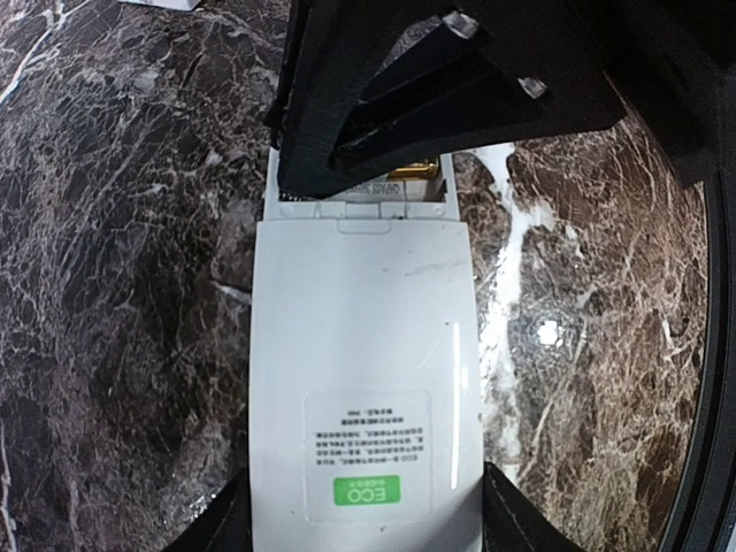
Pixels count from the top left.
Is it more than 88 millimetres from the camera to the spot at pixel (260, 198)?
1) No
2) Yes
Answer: 2)
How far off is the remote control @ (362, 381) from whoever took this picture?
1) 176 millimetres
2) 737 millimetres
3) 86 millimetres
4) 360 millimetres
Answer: 3)
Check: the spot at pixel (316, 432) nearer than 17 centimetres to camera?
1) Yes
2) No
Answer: 1)
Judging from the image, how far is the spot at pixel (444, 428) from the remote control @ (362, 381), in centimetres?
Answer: 2.2 centimetres.
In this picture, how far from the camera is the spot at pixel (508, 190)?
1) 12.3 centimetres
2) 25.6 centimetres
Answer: 1)
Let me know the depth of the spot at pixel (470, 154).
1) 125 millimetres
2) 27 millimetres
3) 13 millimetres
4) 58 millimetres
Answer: 1)
